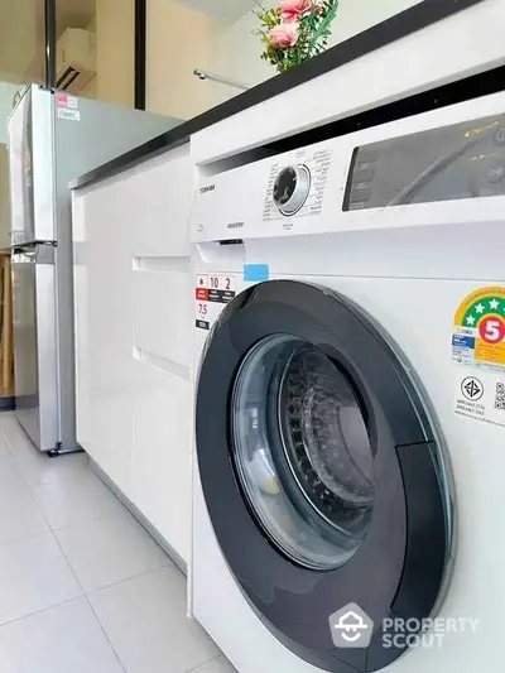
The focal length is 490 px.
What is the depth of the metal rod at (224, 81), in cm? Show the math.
Endpoints: (192, 72), (249, 88)
Real span ≈ 19.4 cm
Apparent span = √((249 - 192)² + (88 - 72)²) = 59 px
Depth = focal length × real span / apparent span = 490 × 19.4 / 59 = 161.1 cm
